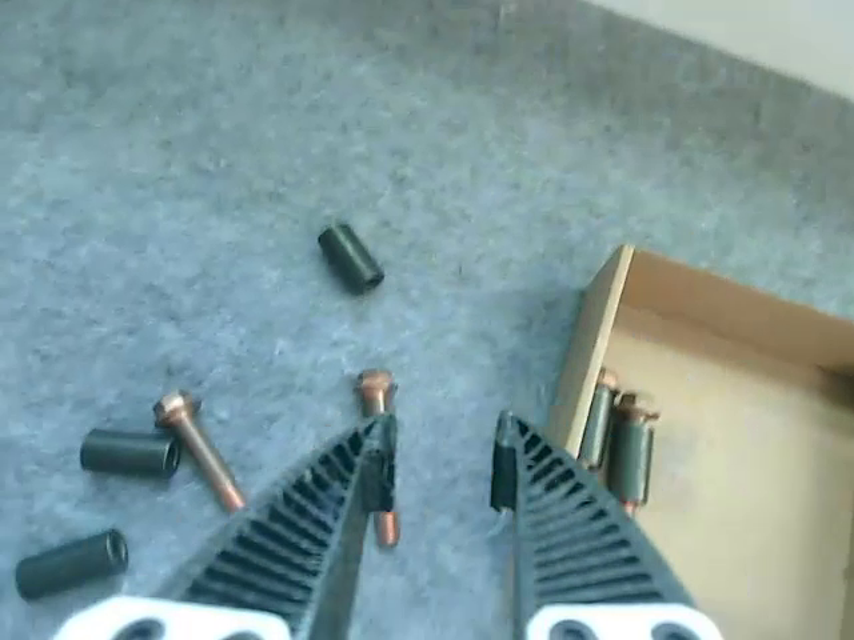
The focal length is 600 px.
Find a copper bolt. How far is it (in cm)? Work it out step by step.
Pixel: (176, 410)
Endpoints: (166, 395), (225, 508)
Apparent size = sqrt((225 - 166)^2 + (508 - 395)^2) = 127 px
True size ≈ 5.4 cm
Depth = focal length * true size / apparent size = 600 * 5.4 / 127 = 25.5 cm
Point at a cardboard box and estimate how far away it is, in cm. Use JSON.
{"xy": [745, 370], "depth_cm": 30.0}
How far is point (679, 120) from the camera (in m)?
0.358
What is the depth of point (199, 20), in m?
0.347
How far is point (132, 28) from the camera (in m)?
0.340
